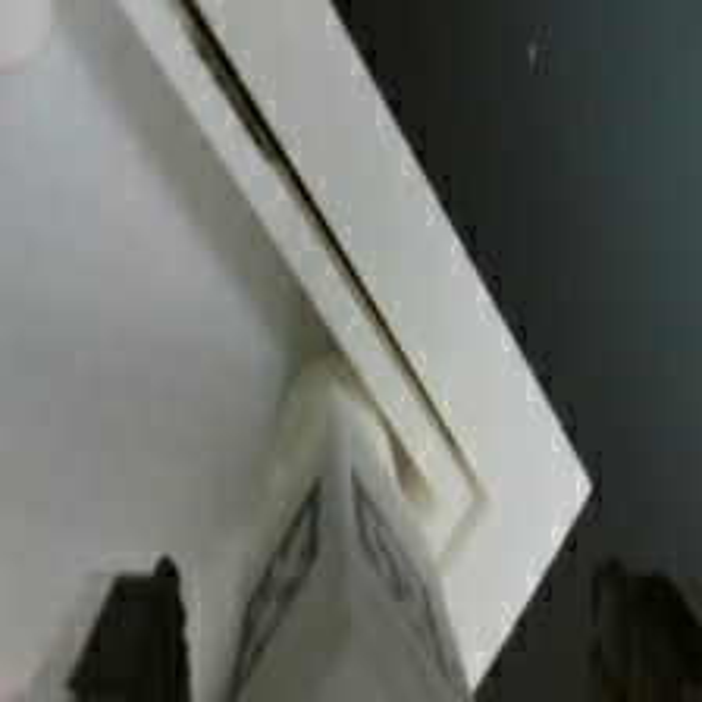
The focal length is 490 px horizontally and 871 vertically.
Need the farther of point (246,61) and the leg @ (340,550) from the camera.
point (246,61)
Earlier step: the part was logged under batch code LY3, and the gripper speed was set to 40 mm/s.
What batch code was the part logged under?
LY3
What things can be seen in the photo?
White panel with a raised rim, white leg with printed markers, dark gripper fingers, dark surface
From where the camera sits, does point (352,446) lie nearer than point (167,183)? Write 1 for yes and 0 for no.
1
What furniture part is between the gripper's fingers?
Leg
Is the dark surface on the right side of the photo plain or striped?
Plain
